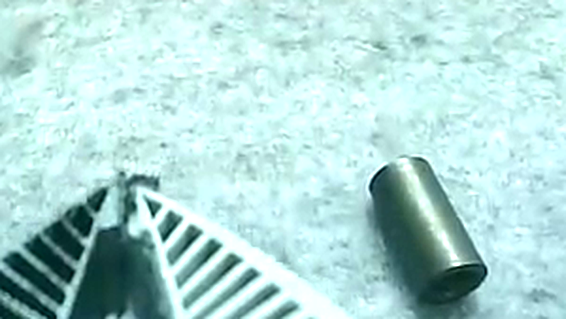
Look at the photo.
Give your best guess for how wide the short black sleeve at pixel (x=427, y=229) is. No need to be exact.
~2 centimeters
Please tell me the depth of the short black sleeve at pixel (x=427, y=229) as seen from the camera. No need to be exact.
~21 centimeters
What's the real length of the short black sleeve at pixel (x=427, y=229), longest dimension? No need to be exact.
~4 centimeters
